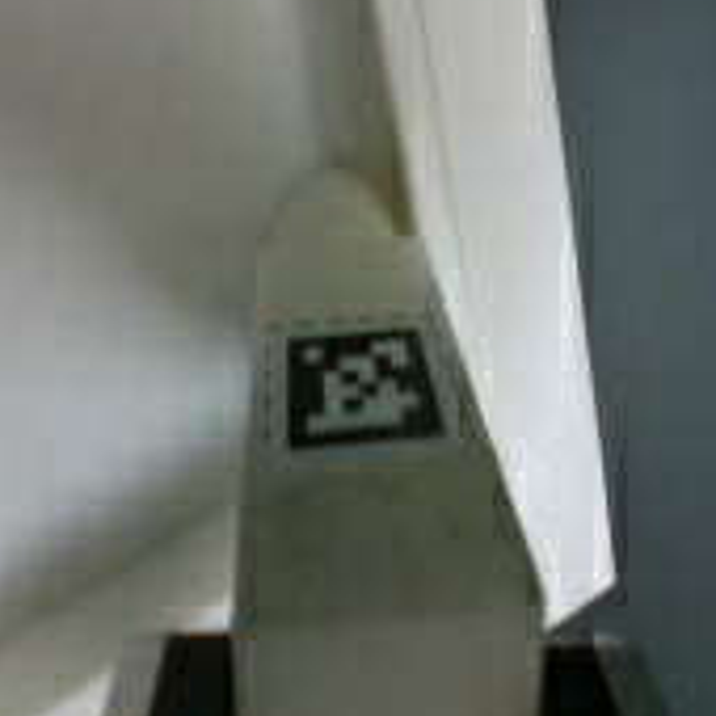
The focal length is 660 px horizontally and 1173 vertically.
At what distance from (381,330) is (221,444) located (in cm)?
7.6

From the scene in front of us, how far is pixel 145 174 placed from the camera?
144mm

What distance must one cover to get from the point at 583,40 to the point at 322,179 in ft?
0.198

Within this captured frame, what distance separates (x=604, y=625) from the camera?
18.3cm

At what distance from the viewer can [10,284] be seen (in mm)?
146

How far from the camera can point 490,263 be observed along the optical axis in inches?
5.01

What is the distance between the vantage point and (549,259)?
128mm

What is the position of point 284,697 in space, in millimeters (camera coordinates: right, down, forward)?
(-7, 18, 64)

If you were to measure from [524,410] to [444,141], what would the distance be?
0.036 metres

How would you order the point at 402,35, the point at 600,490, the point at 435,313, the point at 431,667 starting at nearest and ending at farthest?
the point at 431,667
the point at 435,313
the point at 402,35
the point at 600,490

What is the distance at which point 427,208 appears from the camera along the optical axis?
124 millimetres

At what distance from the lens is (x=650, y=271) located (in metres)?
0.163

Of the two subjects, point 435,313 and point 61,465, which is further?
point 61,465

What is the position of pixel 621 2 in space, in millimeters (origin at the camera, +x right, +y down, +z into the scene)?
(58, -44, 148)

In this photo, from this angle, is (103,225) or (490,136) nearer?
(490,136)

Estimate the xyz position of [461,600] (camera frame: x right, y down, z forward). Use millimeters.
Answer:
(10, 13, 65)

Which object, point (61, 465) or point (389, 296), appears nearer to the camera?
point (389, 296)

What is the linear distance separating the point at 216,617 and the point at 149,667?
62 mm

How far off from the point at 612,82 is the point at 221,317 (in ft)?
0.307

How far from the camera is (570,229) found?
12.8 centimetres

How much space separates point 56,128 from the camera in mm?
140

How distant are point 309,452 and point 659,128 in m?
0.113

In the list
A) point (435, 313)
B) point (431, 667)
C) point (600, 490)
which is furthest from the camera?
point (600, 490)
